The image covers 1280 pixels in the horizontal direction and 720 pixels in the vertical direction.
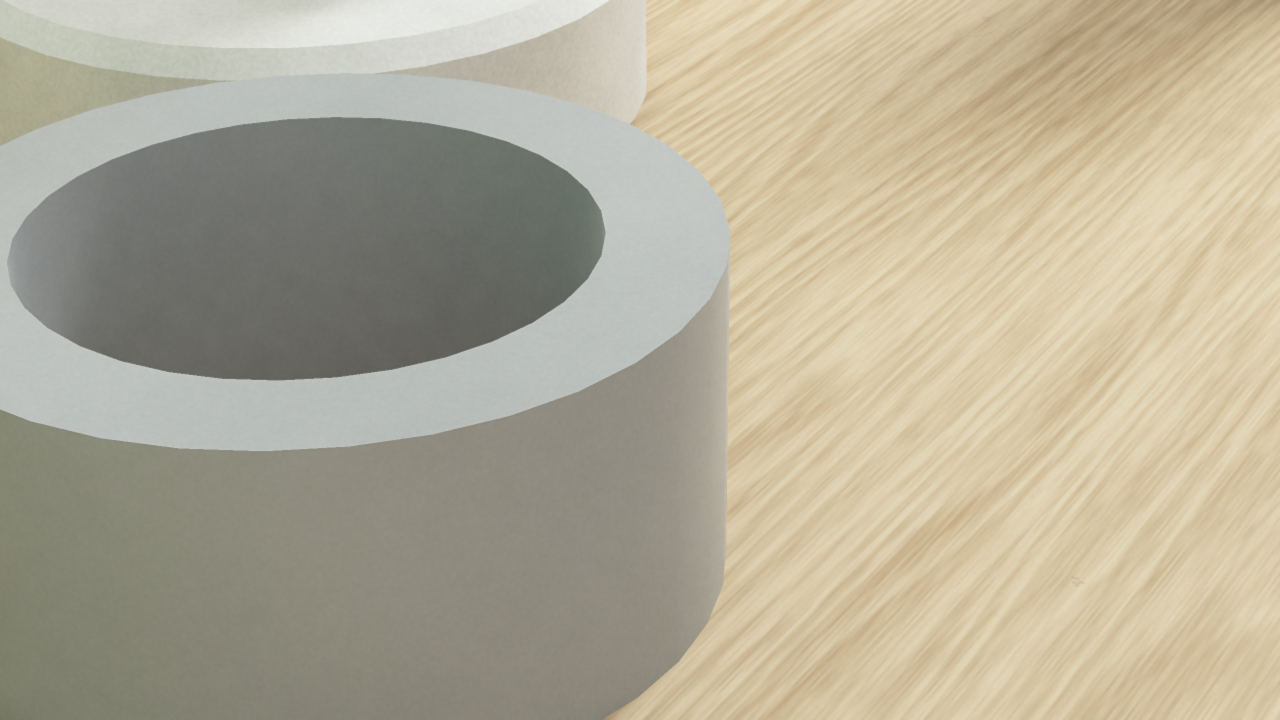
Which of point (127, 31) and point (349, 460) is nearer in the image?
point (349, 460)

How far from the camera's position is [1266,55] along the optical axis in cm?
52.0

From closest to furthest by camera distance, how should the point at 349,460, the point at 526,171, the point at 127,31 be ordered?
the point at 349,460 → the point at 526,171 → the point at 127,31

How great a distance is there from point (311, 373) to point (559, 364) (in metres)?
0.092

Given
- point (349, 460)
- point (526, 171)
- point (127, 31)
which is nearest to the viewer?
point (349, 460)

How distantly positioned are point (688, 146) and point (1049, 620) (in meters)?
0.158

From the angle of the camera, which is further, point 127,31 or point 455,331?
point 127,31

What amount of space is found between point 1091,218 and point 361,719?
0.629 ft

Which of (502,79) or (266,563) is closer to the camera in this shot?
(266,563)

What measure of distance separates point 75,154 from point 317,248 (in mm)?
39

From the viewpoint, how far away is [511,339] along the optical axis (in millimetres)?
318

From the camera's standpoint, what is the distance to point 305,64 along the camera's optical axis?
432 mm

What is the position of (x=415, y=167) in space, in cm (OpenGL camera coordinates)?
(-3.2, 2.7, -37.8)

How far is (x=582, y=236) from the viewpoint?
0.360 meters

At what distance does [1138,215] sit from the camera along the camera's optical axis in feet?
1.500

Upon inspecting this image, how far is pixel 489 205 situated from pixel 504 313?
0.66 inches

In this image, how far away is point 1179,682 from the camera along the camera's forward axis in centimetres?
33.8

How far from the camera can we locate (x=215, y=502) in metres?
0.299

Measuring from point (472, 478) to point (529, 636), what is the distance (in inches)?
0.98

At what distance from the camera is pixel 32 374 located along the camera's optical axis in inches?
12.23

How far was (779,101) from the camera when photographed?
501 mm

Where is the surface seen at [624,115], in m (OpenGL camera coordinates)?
(-0.003, 0.044, -0.479)

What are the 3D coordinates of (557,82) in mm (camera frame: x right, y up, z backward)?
(-14, 47, -455)
